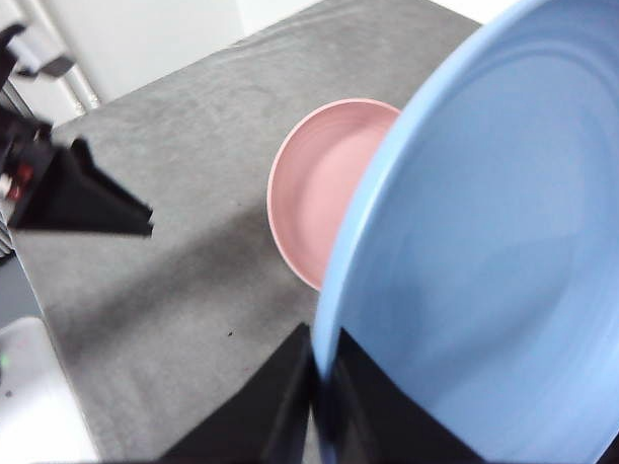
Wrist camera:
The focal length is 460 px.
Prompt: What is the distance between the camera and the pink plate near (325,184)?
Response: 47.0 cm

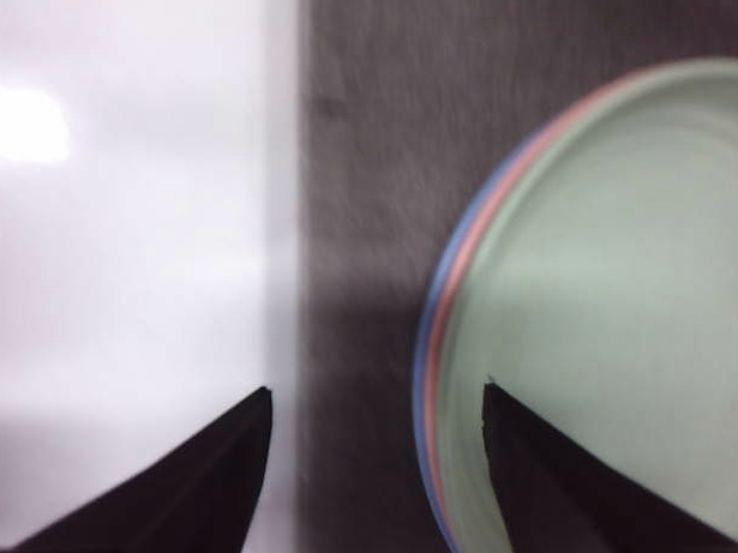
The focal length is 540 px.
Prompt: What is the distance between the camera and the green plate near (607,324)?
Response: 20.7 cm

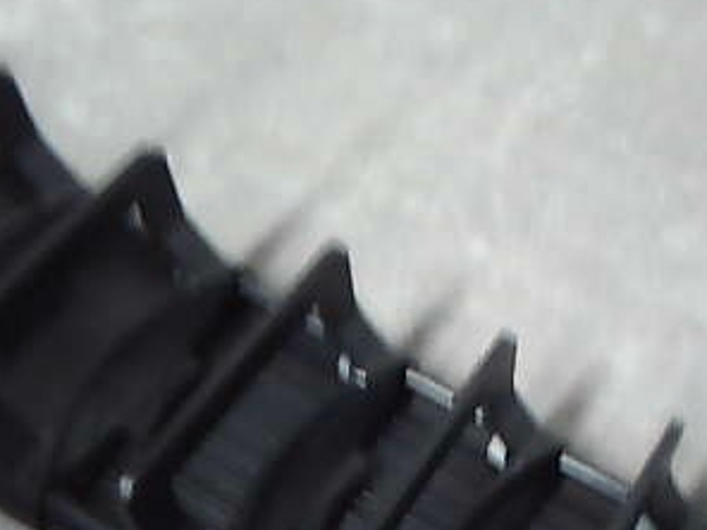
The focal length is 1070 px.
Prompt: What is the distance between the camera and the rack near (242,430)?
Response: 36.2 cm

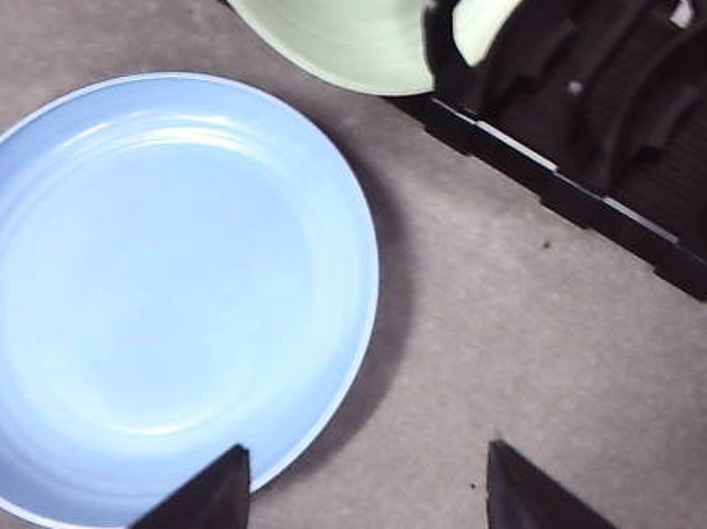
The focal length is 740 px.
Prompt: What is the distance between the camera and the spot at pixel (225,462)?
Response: 11.1 cm

